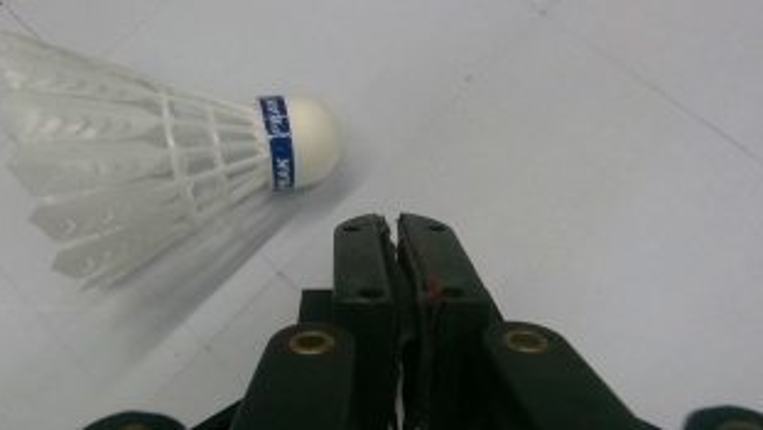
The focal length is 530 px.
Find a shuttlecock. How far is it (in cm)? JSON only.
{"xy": [141, 153], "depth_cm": 12.4}
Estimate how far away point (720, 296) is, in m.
0.147
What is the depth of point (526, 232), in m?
0.156
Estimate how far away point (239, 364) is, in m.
0.153
